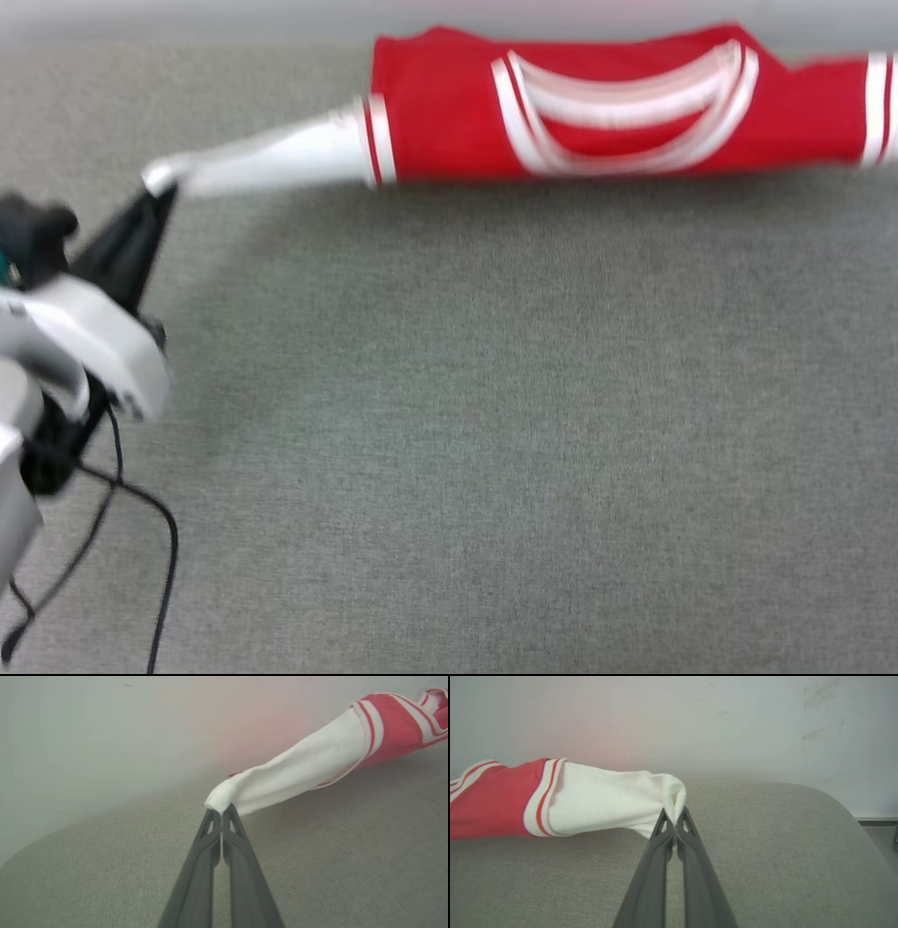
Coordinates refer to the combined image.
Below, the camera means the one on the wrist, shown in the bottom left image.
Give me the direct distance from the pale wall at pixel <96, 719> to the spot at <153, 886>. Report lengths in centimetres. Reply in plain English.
The pale wall at pixel <96, 719> and the spot at <153, 886> are 33.8 cm apart.
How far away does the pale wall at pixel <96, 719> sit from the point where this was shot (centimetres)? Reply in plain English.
The pale wall at pixel <96, 719> sits 36.5 cm from the camera.
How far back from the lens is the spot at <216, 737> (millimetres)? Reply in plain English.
From the viewpoint of this photo, the spot at <216, 737> is 439 mm away.
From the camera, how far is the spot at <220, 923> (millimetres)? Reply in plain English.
Seen from the camera, the spot at <220, 923> lies at a depth of 183 mm.
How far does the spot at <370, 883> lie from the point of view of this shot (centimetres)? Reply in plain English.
From the viewpoint of this photo, the spot at <370, 883> is 18.9 cm away.
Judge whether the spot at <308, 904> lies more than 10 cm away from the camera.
Yes
